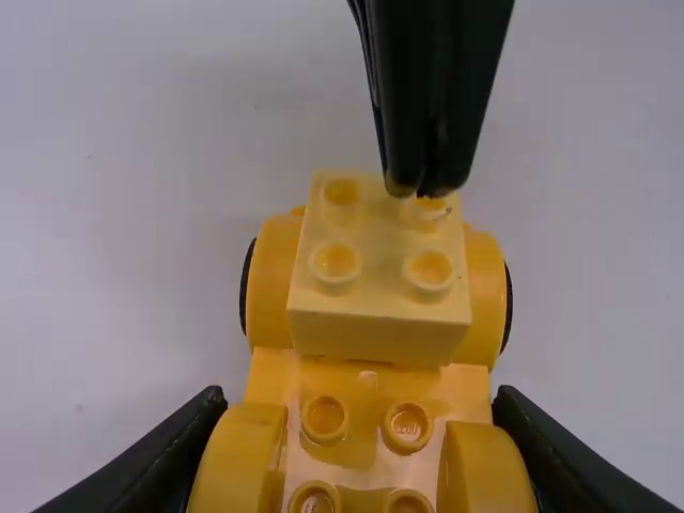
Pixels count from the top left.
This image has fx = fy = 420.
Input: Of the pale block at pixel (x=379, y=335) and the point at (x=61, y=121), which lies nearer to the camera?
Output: the pale block at pixel (x=379, y=335)
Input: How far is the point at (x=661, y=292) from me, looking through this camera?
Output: around 0.125 m
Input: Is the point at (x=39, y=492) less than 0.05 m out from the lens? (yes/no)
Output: no
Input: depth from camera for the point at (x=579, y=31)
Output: around 0.203 m
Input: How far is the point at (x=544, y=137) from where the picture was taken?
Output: around 0.161 m
